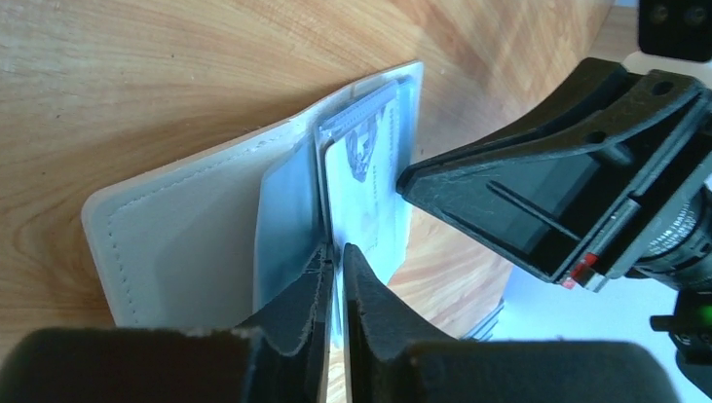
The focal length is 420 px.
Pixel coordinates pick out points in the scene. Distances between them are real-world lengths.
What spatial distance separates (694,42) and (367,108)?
159 millimetres

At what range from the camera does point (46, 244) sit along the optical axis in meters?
0.09

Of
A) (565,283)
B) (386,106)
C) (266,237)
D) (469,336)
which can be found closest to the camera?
(266,237)

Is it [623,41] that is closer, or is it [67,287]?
[67,287]

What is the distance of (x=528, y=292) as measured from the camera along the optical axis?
29.15 inches

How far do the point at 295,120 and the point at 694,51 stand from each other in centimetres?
19.0

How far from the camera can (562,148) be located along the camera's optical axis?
174 millimetres

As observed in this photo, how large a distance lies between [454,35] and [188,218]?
169mm

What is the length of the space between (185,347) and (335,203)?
116 mm

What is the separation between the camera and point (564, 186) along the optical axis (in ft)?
0.62

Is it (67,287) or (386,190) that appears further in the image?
(386,190)

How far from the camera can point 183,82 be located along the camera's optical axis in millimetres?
100

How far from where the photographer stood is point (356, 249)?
0.446 feet

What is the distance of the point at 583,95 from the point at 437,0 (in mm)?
82

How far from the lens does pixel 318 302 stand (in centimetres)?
9.2

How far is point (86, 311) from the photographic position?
9.9 cm

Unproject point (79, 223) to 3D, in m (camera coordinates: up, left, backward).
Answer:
(-0.005, 0.062, -0.091)

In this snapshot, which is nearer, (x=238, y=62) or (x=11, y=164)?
(x=11, y=164)

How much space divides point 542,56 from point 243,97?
35.0cm

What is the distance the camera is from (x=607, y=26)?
2.005 ft

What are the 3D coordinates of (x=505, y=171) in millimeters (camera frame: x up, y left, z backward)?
(13, -63, -180)

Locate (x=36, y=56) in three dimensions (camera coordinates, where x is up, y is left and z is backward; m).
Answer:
(0.026, 0.058, -0.074)

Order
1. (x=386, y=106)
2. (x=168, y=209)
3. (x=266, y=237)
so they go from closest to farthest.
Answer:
(x=168, y=209) → (x=266, y=237) → (x=386, y=106)
